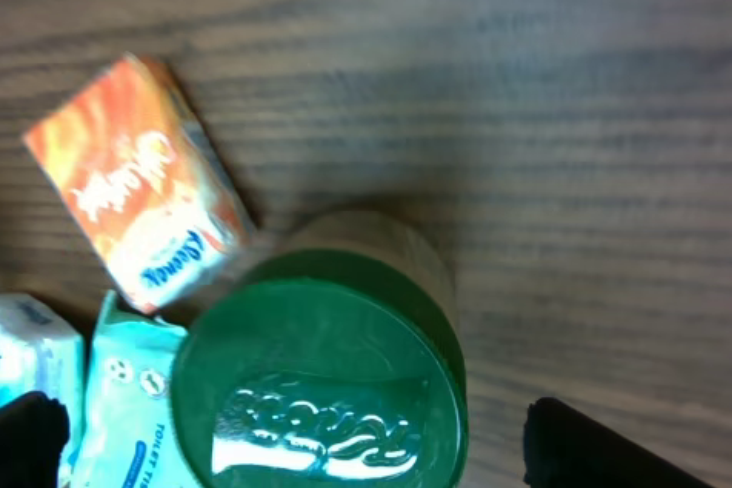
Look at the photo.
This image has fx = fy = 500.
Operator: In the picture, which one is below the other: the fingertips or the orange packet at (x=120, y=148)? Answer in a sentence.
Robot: In the picture, the fingertips are below the orange packet at (x=120, y=148).
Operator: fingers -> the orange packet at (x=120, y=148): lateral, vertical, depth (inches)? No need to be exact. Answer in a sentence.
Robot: Relative to the jaws and in their own frame, the orange packet at (x=120, y=148) is 2 inches to the left, 1 inch up and 3 inches forward.
